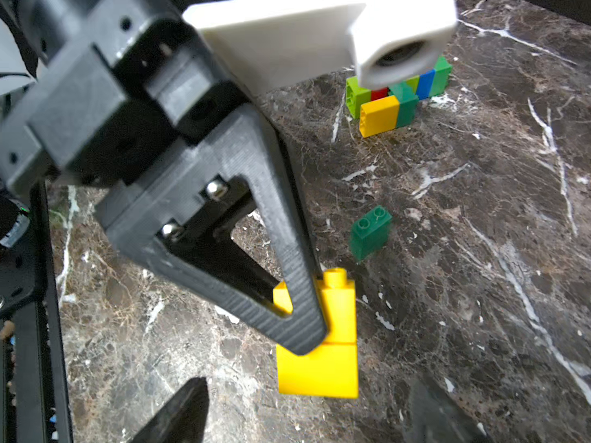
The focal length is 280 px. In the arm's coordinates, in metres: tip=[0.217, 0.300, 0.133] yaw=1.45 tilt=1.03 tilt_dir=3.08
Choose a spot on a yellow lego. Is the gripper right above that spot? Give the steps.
Yellow lego: pixel (323, 363)
Spot straight below the gripper: (309, 393)
Gap right in the picture ≈ 0.006 m
Gap up in the picture ≈ 0.009 m
Picture right, in the arm's axes = (cos(yaw), sin(yaw)) = (cos(1.45), sin(1.45)) = (0.121, 0.993)
Picture up, in the arm's axes = (-sin(yaw), cos(yaw)) = (-0.993, 0.121)
Move = gap right × picture right + gap up × picture up = 0.006 × (0.121, 0.993) + 0.009 × (-0.993, 0.121) = (-0.008, 0.007) m
Target = tip + move = (0.217, 0.300) + (-0.008, 0.007) = (0.209, 0.307) m
Length of the move = √((-0.008)² + 0.007²) = 0.011 m
Lined up (within 0.02 m)? 0.011 < 0.02, so yes
